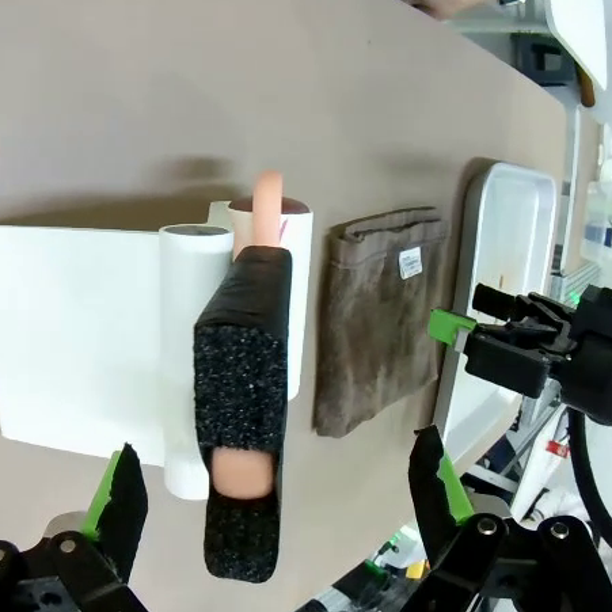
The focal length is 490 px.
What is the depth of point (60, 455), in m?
0.242
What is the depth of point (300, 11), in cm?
27.1
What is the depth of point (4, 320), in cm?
19.8
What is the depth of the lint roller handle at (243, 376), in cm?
10.7
